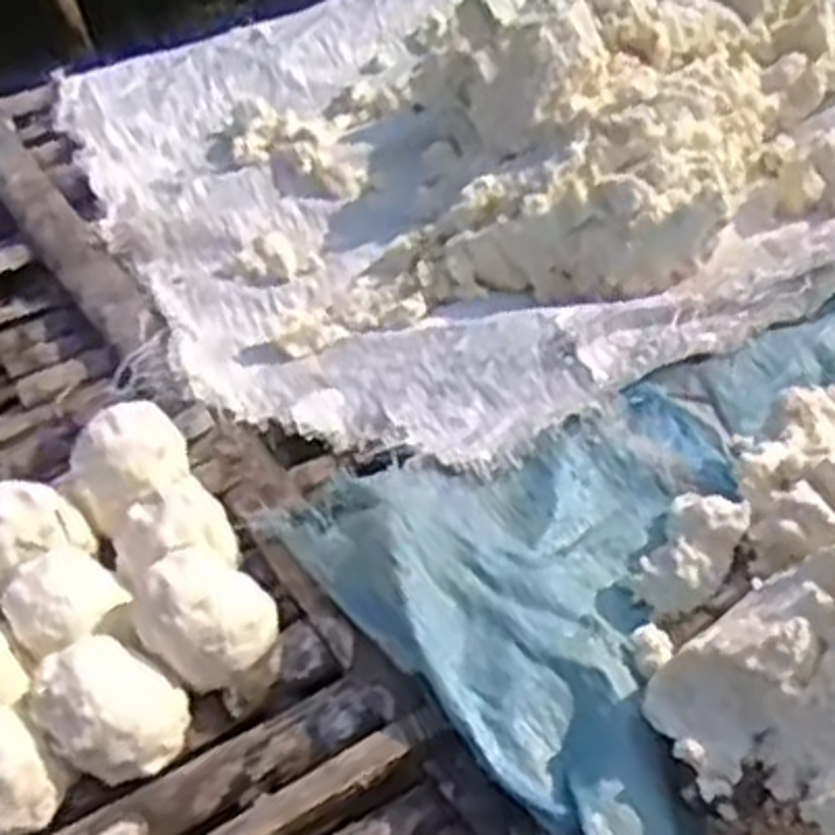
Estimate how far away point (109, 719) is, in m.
0.833
